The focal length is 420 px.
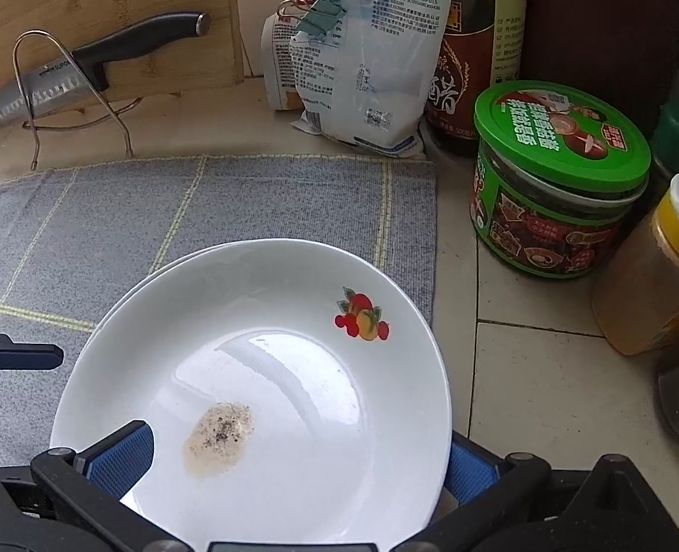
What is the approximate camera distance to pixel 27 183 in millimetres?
359

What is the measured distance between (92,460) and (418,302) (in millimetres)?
184

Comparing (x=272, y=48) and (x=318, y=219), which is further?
(x=272, y=48)

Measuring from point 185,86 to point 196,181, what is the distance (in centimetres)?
8.1

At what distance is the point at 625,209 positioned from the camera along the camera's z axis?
184 millimetres

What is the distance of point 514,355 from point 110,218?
302 millimetres

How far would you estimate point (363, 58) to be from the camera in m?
0.255

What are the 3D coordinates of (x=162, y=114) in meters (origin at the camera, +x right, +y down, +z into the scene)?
(-0.172, -0.168, 0.386)

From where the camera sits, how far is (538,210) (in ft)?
0.649

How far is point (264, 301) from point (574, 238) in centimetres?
16.1

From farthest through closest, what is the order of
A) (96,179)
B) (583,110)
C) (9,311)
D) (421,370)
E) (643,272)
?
1. (96,179)
2. (9,311)
3. (583,110)
4. (643,272)
5. (421,370)

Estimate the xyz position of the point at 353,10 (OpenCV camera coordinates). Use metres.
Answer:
(0.013, -0.170, 0.237)

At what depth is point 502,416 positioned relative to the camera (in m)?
0.196

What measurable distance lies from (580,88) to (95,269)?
1.176 feet

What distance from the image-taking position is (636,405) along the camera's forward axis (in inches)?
7.41

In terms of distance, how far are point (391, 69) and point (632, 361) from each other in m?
0.225

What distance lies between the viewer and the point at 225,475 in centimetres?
16.1

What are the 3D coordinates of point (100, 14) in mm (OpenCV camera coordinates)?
(-189, -230, 271)

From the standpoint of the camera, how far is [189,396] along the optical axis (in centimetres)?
18.1

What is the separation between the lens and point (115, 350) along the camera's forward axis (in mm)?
179

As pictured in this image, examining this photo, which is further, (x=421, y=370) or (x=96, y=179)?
(x=96, y=179)

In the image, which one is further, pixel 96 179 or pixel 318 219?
pixel 96 179

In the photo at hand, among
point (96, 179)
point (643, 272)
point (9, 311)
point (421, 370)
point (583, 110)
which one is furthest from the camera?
point (96, 179)
